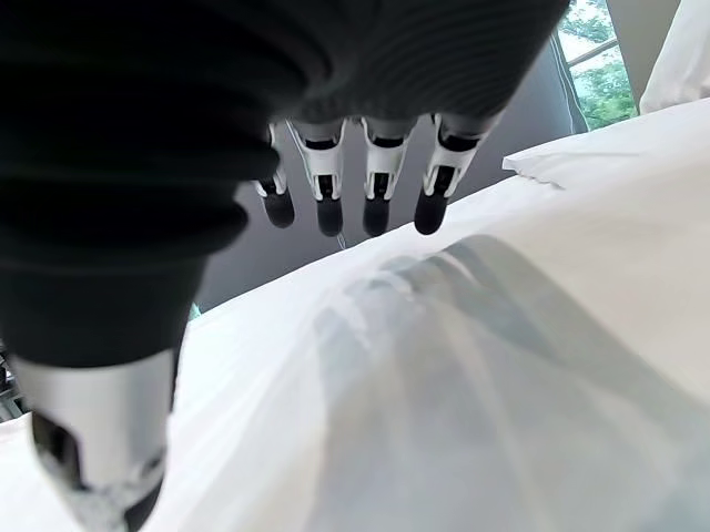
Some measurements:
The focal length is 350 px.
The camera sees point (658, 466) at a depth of 0.080m.
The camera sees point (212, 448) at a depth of 0.167m.
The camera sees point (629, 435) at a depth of 0.089m.
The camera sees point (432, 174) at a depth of 0.147m.
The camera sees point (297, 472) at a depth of 0.128m.
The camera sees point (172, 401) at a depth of 0.069m.
